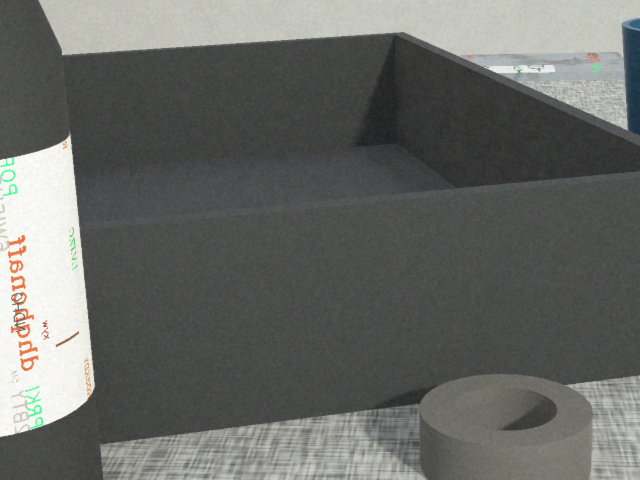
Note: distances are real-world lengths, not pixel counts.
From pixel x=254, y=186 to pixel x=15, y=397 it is 40.6 cm.
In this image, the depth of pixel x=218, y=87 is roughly 78.9 cm.
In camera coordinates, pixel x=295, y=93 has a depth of 80.1 cm.
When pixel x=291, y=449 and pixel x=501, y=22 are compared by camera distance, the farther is pixel x=501, y=22.
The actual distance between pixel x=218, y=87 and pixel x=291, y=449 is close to 41.8 cm.
